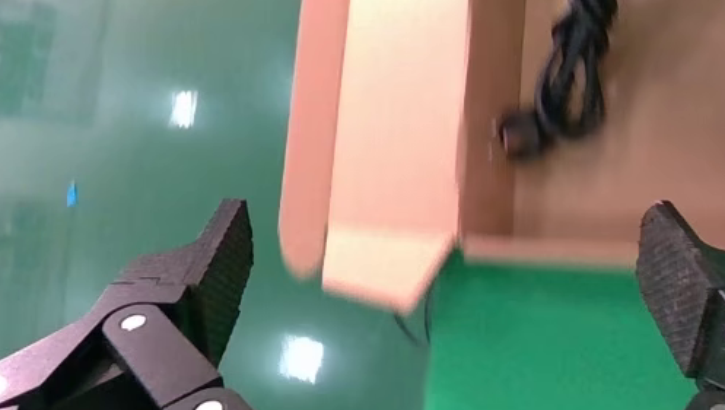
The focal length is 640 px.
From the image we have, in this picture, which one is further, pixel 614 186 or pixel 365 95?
pixel 365 95

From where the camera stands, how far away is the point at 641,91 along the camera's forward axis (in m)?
0.349

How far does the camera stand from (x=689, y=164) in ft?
1.085

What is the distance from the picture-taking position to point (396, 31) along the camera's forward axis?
1.545 ft

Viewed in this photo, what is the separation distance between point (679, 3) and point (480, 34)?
4.48 inches

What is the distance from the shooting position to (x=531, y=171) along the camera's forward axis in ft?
1.292

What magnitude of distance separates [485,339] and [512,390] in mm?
36

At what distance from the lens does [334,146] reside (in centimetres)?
52.3

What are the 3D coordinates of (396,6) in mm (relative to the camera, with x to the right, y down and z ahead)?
(26, -149, 472)

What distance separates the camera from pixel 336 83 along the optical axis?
0.526 metres

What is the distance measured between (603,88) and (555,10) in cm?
6.4

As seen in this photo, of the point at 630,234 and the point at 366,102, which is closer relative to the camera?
the point at 630,234

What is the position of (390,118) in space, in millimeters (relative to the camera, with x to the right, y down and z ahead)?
(21, -64, 468)

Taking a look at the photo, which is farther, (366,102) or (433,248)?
(366,102)

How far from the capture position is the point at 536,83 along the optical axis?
0.397 m

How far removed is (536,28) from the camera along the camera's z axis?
0.401 m

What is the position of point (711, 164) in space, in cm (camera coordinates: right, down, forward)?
(18.5, -2.2, 32.3)

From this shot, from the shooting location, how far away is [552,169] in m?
0.385

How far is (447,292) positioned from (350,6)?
0.806 feet

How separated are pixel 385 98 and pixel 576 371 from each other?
0.766 feet

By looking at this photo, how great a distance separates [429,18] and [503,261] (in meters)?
0.178
